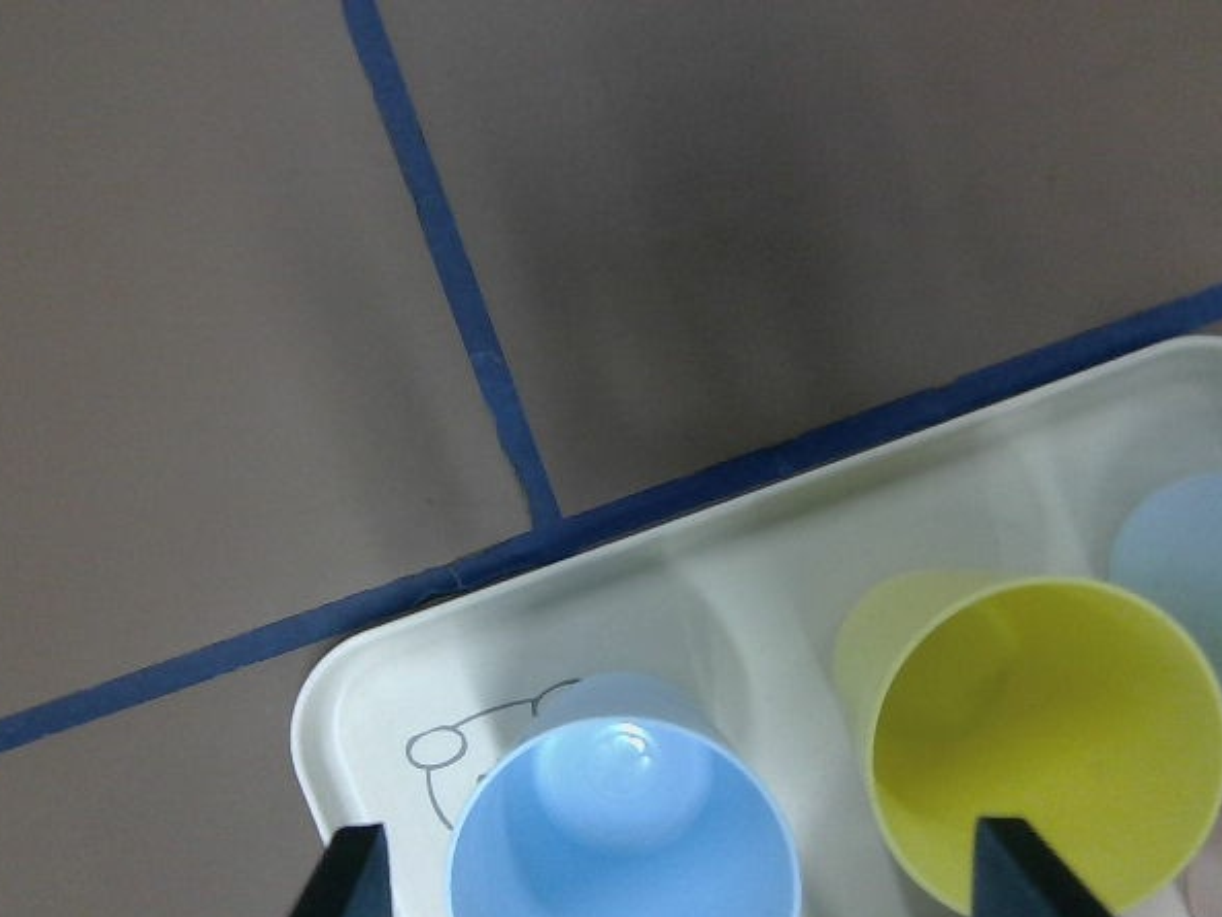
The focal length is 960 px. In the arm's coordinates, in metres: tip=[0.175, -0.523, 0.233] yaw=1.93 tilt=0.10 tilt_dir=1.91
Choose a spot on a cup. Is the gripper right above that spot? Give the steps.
Cup: pixel (625, 856)
Where the gripper would land: (598, 633)
Gap right in the image ≈ 0.005 m
Gap up in the image ≈ -0.063 m
Image right, in the arm's axes = (cos(yaw), sin(yaw)) = (cos(1.93), sin(1.93)) = (-0.352, 0.936)
Image up, in the arm's axes = (-sin(yaw), cos(yaw)) = (-0.936, -0.352)
Move = gap right × image right + gap up × image up = 0.005 × (-0.352, 0.936) + (-0.063) × (-0.936, -0.352) = (0.057, 0.027) m
Target = tip + move = (0.175, -0.523) + (0.057, 0.027) = (0.232, -0.496) m
Distance to move = √(0.057² + 0.027²) = 0.063 m
Lined up (within 0.02 m)? 0.063 ≥ 0.02, so no
